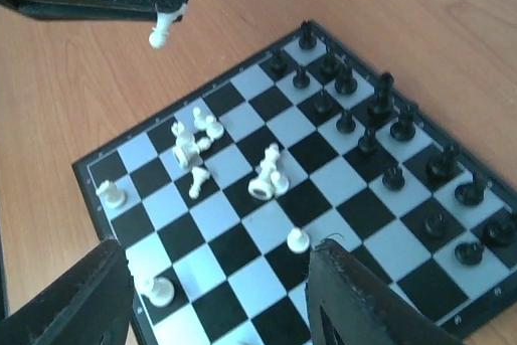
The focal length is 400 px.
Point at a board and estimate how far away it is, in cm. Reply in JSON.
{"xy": [218, 244], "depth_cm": 30.3}
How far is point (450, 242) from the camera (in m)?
0.27
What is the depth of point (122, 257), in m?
0.08
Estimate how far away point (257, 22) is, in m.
0.44
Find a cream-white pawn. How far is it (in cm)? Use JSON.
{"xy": [111, 196], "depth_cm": 33.1}
